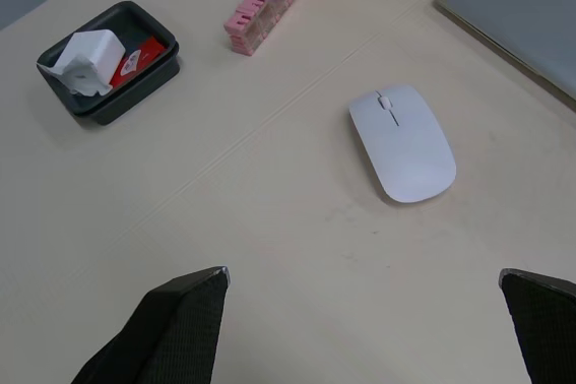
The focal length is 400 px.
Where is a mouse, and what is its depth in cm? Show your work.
Location: (403, 142)
Edges: (369, 159), (441, 127)
Apparent size = sqrt((441 - 369)^2 + (159 - 127)^2) = 79 px
Real size ≈ 5.6 cm
Distance from the camera = focal length * real size / apparent size = 400 * 5.6 / 79 = 28.4 cm
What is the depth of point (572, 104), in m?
0.295
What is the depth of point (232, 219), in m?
0.304
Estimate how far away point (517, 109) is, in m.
0.298
